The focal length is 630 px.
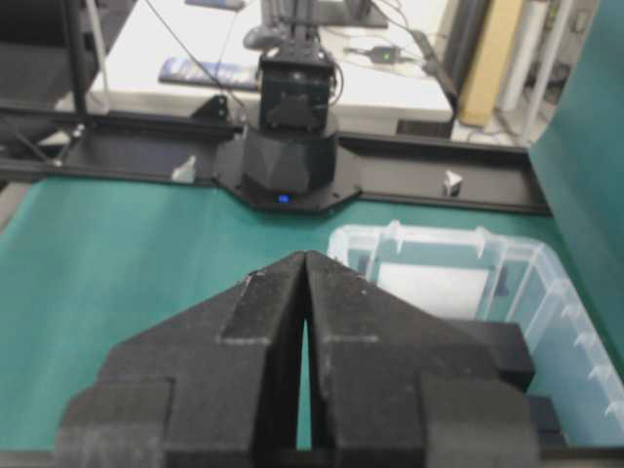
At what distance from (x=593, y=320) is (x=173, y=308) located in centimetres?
45.3

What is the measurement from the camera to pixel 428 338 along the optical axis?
0.098m

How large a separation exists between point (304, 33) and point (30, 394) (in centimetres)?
50.1

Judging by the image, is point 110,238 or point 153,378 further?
point 110,238

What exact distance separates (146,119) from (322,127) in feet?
0.908

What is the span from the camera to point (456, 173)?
889mm

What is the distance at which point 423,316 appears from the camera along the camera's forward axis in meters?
0.109

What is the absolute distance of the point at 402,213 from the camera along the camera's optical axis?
2.656ft

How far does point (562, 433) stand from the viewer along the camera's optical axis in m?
0.425

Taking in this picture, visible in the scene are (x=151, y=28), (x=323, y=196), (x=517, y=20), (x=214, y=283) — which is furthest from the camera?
(x=517, y=20)

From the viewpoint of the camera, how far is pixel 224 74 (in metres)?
1.101

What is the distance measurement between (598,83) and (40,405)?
0.681 m

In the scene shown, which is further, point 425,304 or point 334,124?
point 334,124

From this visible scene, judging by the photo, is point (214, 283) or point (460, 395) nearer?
point (460, 395)

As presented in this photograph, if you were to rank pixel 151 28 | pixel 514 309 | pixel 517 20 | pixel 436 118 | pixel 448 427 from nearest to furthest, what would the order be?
pixel 448 427 → pixel 514 309 → pixel 436 118 → pixel 151 28 → pixel 517 20

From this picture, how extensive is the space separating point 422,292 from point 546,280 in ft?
0.340

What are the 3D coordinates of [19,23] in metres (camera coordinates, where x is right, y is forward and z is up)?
(-0.749, 1.637, 0.565)

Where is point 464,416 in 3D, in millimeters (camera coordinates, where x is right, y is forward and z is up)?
(19, 79, -22)

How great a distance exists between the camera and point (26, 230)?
0.723 metres

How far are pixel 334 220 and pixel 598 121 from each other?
1.070 feet

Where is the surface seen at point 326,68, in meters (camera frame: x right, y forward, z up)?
(0.019, 0.730, 0.199)

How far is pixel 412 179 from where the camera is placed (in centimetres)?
86.4

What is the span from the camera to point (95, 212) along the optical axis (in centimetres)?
76.3
